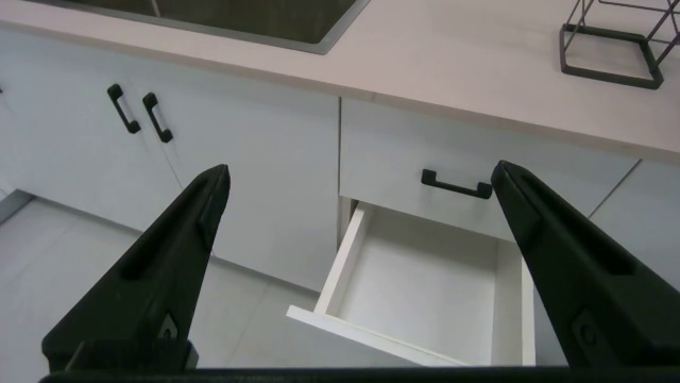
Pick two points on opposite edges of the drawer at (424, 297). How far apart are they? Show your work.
Actual size ~ 32.4 cm
Edge pixels: (330, 273), (532, 325)
Apparent size = sqrt((532 - 330)**2 + (325 - 273)**2) = 209 px
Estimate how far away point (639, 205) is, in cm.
45.7
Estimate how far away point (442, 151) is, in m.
0.494
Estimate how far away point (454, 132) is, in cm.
46.7
